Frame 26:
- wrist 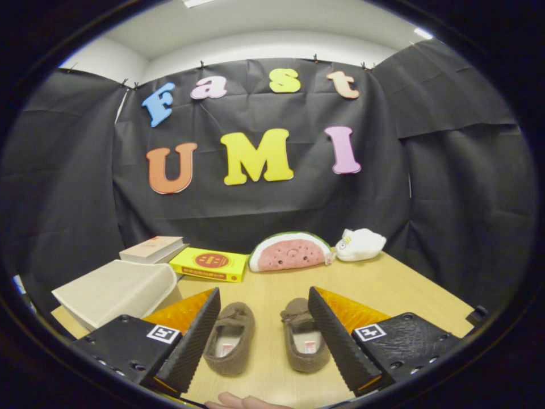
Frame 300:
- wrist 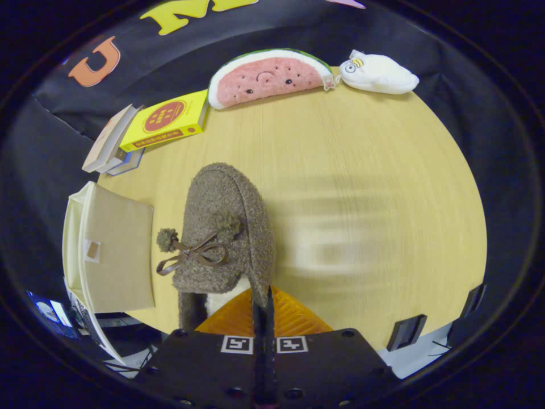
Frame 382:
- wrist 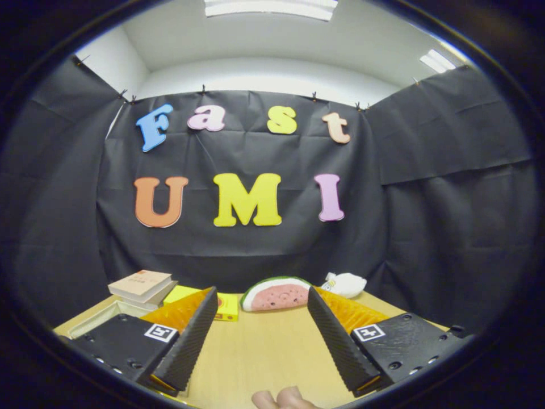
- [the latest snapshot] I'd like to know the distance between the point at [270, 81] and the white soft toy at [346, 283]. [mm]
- approximately 1665 mm
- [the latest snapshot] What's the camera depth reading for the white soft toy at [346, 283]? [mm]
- approximately 639 mm
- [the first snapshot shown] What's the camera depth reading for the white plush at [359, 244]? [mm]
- approximately 602 mm
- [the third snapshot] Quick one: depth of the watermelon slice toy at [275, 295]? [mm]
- approximately 583 mm
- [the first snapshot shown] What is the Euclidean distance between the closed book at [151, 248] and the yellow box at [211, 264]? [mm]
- approximately 250 mm
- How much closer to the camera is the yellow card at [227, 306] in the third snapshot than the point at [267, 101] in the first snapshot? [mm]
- 351 mm
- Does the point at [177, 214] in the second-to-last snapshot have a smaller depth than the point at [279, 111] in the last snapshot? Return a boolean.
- true
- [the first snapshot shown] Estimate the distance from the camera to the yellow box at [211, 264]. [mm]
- approximately 567 mm
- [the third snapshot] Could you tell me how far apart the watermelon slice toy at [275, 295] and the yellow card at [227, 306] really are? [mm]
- approximately 183 mm
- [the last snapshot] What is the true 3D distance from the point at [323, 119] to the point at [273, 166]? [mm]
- approximately 605 mm
